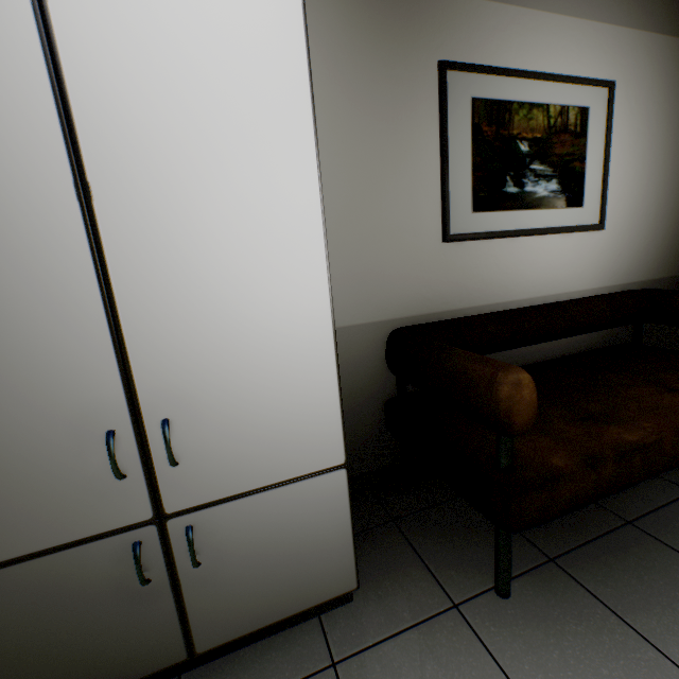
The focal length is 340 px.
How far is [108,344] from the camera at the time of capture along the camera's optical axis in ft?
2.92

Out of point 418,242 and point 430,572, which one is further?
point 418,242

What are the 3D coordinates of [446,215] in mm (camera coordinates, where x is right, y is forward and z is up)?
(591, 1883, 685)

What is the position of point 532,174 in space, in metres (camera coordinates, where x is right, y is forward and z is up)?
(1.17, 2.05, 1.00)

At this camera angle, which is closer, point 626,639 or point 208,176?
point 208,176

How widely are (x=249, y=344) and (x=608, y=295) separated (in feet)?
8.27

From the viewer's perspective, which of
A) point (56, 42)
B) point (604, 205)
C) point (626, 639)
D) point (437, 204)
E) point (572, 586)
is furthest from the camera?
point (604, 205)

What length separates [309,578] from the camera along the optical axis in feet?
4.02

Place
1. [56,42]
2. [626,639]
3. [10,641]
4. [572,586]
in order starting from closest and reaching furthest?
[56,42] → [10,641] → [626,639] → [572,586]

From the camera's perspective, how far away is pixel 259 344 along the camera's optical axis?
40.2 inches

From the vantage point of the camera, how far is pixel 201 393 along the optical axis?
99cm

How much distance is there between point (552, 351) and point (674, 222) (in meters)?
1.45

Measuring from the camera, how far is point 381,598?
137 centimetres

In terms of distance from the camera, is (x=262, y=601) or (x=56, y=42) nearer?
(x=56, y=42)

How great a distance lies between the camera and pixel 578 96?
2070 millimetres

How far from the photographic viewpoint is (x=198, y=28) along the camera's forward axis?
2.75 feet

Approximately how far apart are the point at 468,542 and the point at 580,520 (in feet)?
1.92

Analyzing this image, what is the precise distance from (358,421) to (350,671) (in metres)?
1.04

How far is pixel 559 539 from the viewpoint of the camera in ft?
5.15

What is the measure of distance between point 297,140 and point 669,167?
3016 mm

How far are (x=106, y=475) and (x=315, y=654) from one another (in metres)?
0.96

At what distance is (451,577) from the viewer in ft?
4.70

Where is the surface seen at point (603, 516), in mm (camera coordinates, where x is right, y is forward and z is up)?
(1304, 1680, -874)
